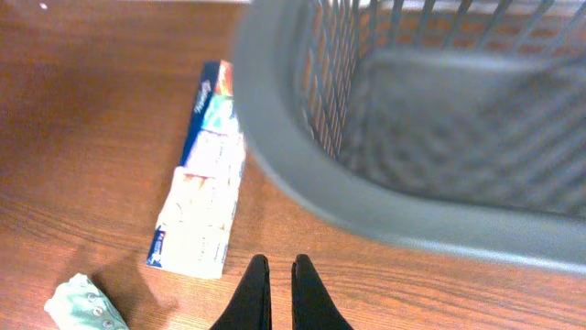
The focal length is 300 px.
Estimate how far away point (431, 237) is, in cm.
8.5
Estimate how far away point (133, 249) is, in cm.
38.5
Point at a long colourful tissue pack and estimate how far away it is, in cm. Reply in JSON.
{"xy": [196, 216], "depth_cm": 32.8}
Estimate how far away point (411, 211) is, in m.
0.088
